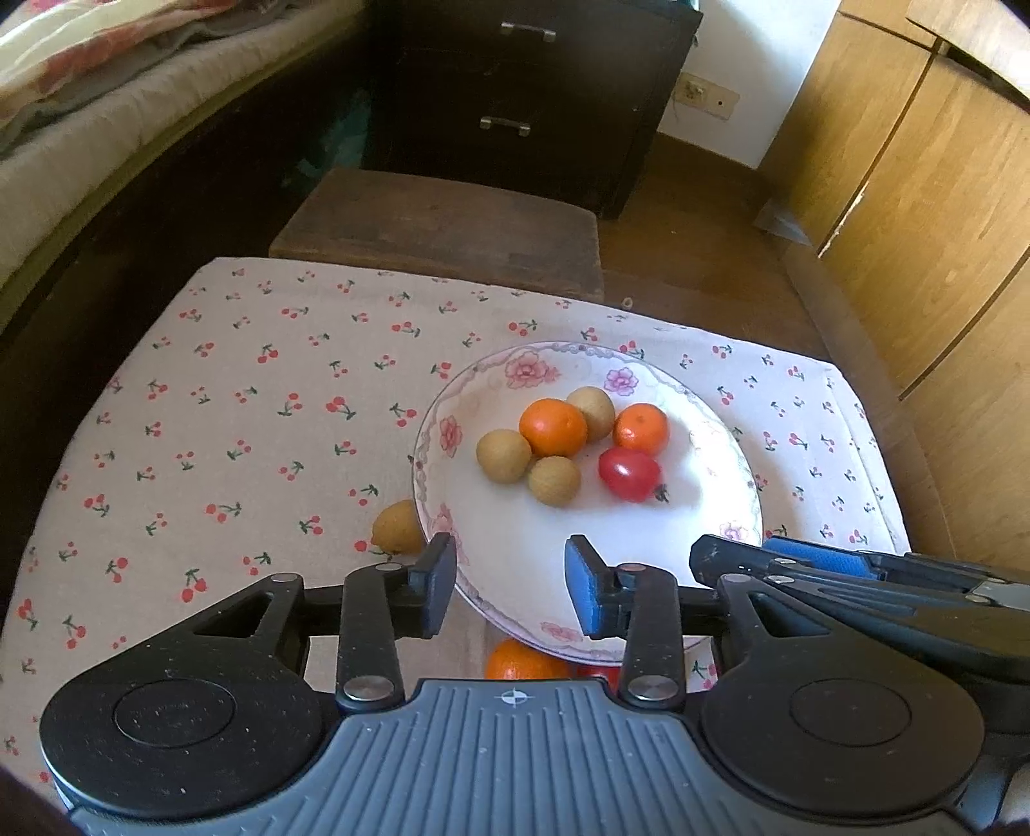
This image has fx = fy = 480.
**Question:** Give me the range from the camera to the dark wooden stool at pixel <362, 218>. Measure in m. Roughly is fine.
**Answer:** 0.37 m

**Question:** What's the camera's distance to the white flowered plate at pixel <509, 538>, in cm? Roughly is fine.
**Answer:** 23 cm

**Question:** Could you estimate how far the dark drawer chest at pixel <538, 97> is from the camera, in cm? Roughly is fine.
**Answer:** 71 cm

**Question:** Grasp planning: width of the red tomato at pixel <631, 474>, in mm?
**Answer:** 34 mm

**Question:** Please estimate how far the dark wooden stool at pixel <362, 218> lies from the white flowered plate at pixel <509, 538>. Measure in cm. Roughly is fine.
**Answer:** 30 cm

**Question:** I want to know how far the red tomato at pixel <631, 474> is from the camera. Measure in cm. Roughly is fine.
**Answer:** 24 cm

